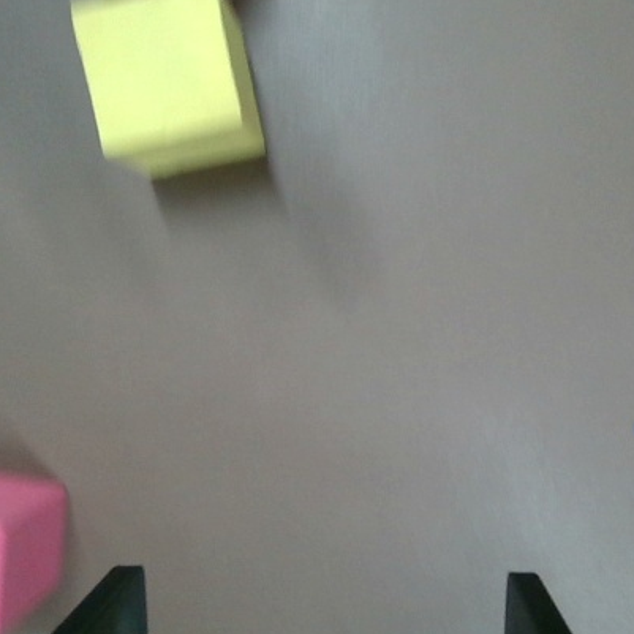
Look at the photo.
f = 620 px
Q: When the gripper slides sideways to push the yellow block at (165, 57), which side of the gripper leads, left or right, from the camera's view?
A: left
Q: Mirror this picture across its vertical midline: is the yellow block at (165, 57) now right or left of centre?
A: right
